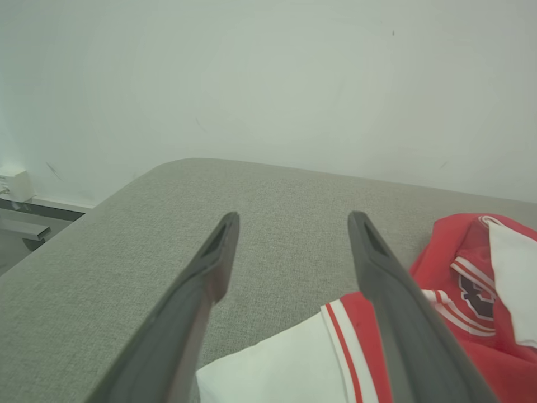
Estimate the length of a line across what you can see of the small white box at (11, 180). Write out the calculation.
Actual size ≈ 10.4 cm
Endpoints: (7, 167), (19, 201)
Size in the image = √((19 − 7)² + (201 − 167)²) = 36 px
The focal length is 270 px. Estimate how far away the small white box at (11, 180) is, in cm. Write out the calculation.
Depth = focal length × actual size ÷ size in the image = 270 × 10.4 ÷ 36 = 78.0 cm
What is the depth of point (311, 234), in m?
0.307
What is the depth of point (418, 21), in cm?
49.4
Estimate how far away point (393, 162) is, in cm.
62.3
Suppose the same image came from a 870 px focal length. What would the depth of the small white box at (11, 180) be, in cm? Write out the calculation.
Depth = focal length × actual size ÷ size in the image = 870 × 10.4 ÷ 36 = 251.3 cm
